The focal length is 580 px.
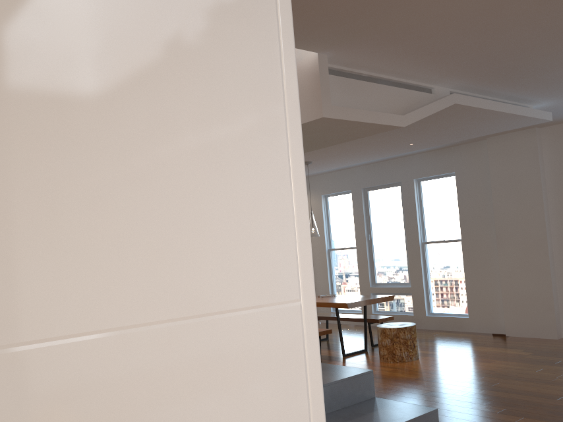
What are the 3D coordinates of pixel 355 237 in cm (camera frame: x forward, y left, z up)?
(1025, -129, -46)

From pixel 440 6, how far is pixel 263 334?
9.85ft

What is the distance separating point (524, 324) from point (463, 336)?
834mm

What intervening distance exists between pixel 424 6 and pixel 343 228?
731cm

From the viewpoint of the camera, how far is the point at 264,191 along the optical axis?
2.78 feet

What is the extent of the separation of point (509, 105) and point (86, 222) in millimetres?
5578

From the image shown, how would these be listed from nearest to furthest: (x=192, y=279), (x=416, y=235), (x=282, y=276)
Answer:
1. (x=192, y=279)
2. (x=282, y=276)
3. (x=416, y=235)

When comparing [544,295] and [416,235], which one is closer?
[544,295]

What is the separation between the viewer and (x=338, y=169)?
10185 millimetres

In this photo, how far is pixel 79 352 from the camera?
65 centimetres

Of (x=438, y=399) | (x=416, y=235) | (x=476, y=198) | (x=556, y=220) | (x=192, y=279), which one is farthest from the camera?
(x=416, y=235)

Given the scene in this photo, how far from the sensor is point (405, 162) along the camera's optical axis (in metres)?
9.27

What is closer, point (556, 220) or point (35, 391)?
point (35, 391)

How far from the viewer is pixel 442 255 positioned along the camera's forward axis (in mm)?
8867

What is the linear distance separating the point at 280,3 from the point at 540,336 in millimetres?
7664

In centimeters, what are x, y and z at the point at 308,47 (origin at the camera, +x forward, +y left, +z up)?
(383, -17, 107)

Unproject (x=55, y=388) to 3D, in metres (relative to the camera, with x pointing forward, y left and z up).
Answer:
(0.63, 0.25, -0.19)

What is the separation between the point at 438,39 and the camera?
12.8 ft

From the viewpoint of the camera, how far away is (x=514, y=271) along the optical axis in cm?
778

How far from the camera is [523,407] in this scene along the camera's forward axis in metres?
4.64

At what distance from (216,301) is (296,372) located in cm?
18

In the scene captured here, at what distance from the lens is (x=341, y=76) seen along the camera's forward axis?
4.29 metres

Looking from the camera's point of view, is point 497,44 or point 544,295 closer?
point 497,44
